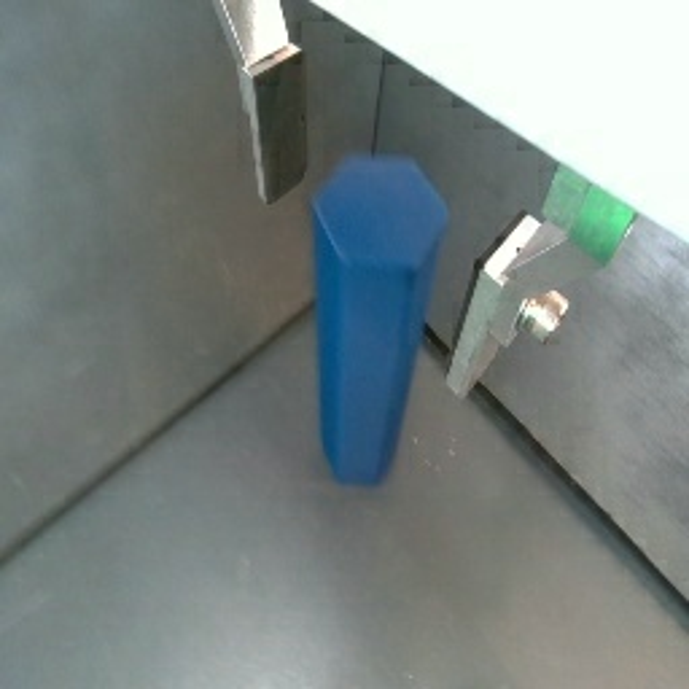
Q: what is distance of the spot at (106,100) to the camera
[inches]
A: 9.7 in
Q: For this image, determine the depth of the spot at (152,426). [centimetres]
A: 27.3 cm
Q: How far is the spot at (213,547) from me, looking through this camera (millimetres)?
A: 249 mm
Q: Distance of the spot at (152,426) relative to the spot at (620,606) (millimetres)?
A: 292 mm
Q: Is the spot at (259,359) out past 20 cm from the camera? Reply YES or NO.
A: YES
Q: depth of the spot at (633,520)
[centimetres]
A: 24.1 cm
